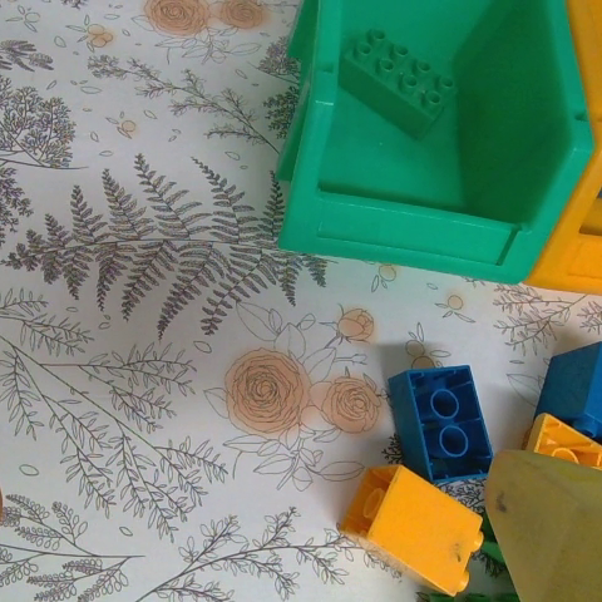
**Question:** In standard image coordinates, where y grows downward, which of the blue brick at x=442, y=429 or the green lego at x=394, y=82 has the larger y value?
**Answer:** the blue brick

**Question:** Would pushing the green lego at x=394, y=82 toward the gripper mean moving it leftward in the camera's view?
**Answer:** yes

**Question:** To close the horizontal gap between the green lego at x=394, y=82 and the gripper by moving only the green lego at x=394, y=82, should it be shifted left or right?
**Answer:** left

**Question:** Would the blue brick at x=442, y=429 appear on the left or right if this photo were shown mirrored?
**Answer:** left

